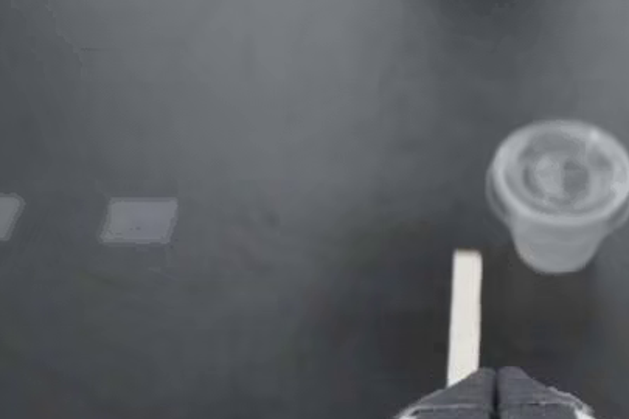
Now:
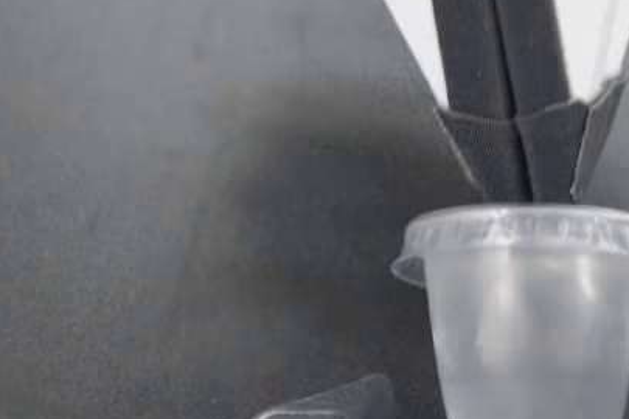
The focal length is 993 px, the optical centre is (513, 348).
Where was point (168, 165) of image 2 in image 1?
[372, 128]
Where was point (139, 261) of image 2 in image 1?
[358, 173]
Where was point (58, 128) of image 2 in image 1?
[311, 108]
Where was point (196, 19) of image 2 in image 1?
[384, 58]
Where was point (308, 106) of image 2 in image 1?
[447, 103]
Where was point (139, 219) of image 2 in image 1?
[357, 153]
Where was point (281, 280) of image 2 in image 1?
[434, 184]
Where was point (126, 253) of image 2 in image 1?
[351, 169]
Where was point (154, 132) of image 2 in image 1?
[364, 113]
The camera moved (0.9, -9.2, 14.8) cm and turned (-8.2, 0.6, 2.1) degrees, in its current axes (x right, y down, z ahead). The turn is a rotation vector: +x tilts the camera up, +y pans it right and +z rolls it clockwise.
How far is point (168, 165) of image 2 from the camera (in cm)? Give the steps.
In image 1: (372, 128)
Lens distortion: small
Without the rotation = (372, 128) rotated by (8.2, -0.6, -2.1) degrees = (344, -22)
Shift in y = -22 - 165 = -187 px
Pixels from centre = -22 - 348 = -370 px
Depth = (focal length * move down - pixels from centre * move ahead) / shift = (993 * (-9.2) - (-370) * 14.8) / (-187) = (-9135.6 - (-5476)) / (-187) = -3659.6 / (-187) = 19.6 cm
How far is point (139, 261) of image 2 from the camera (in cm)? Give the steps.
In image 1: (358, 173)
Lens distortion: small
Without the rotation = (358, 173) rotated by (8.2, -0.6, -2.1) degrees = (332, 28)
Shift in y = 28 - 261 = -233 px
Pixels from centre = 28 - 348 = -320 px
Depth = (focal length * move down - pixels from centre * move ahead) / shift = (993 * (-9.2) - (-320) * 14.8) / (-233) = (-9135.6 - (-4736)) / (-233) = -4399.6 / (-233) = 18.9 cm
